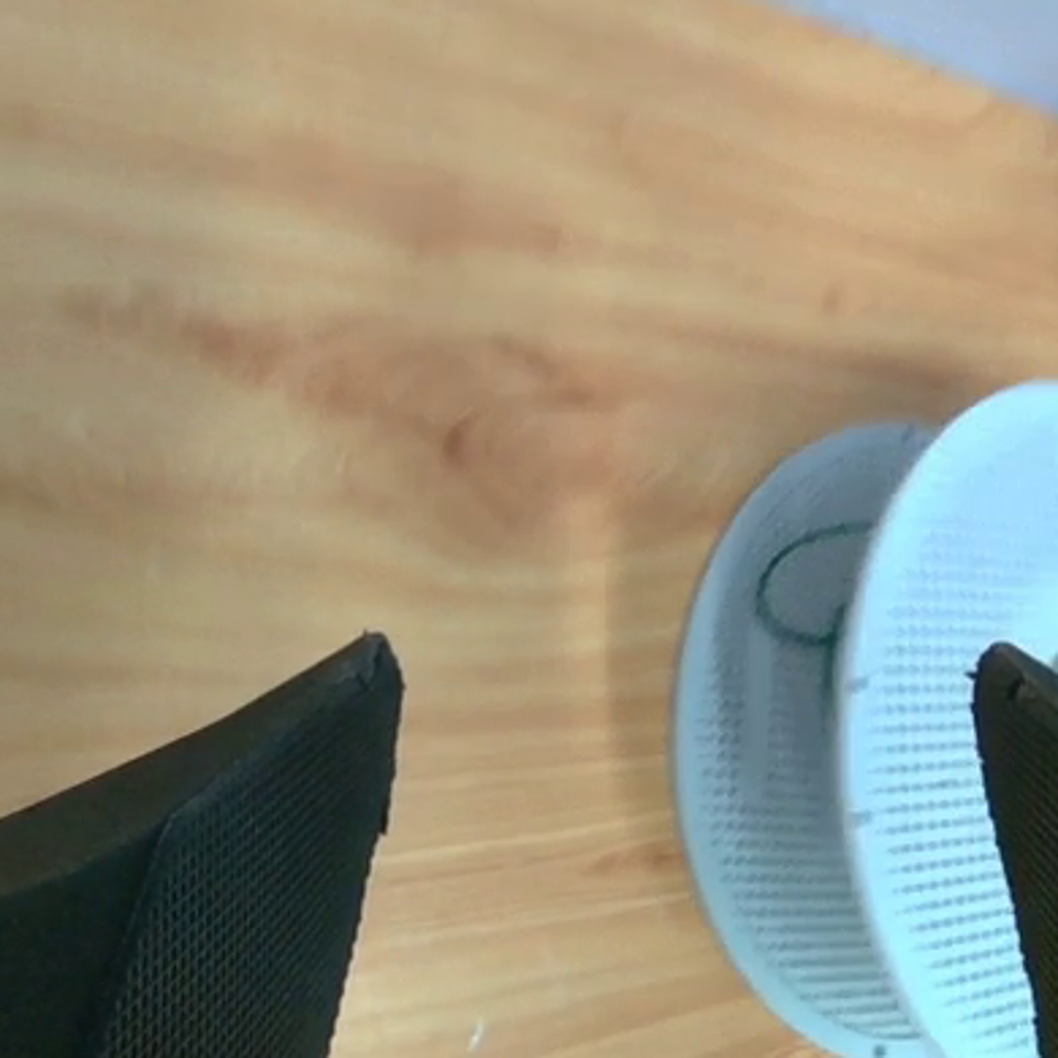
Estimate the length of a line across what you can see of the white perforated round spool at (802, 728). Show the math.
Actual size ≈ 16.8 cm
Opposite edges: (802, 451), (804, 1035)
Size in the image = √((804 - 802)² + (1035 - 451)²) = 584 px
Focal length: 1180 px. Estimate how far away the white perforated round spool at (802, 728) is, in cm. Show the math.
Depth = focal length · actual size / size in the image = 1180 · 16.8 / 584 = 33.9 cm
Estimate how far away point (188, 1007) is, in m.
0.087
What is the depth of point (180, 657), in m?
0.243
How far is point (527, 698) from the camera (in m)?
0.292
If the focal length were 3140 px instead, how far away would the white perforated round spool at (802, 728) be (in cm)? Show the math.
Depth = focal length · actual size / size in the image = 3140 · 16.8 / 584 = 90.3 cm
